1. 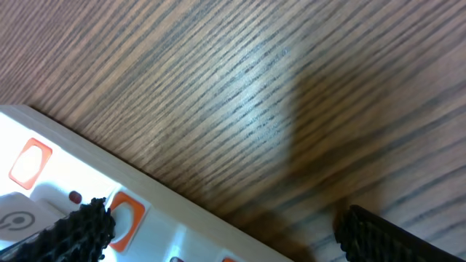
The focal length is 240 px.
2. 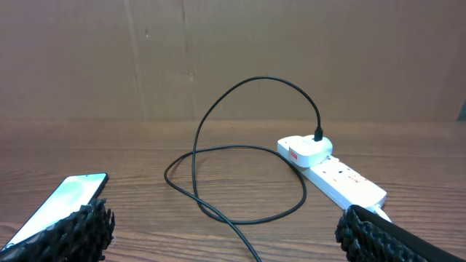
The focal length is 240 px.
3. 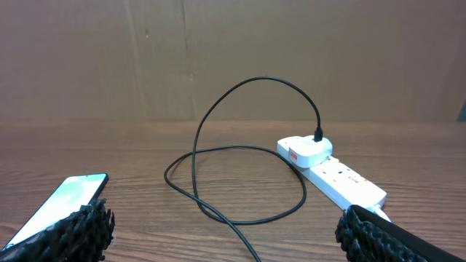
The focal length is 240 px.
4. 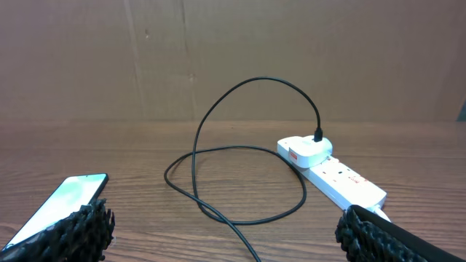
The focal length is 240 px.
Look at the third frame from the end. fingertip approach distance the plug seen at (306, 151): 10.2 inches
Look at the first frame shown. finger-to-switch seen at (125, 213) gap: 1.8 inches
